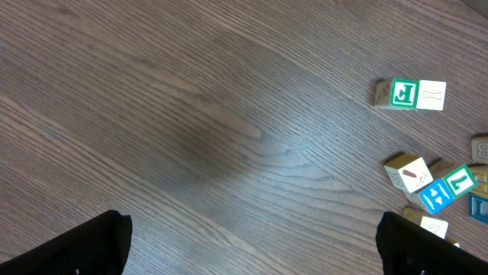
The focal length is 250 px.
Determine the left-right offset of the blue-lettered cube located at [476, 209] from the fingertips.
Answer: For the fingers to line up with the blue-lettered cube located at [476, 209], the hand should shift 0.274 m to the right.
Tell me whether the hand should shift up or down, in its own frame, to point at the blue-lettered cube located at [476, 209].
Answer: To aim directly at the blue-lettered cube located at [476, 209], the end effector must shift, in its own frame, down.
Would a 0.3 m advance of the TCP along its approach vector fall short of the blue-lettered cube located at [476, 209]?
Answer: No.
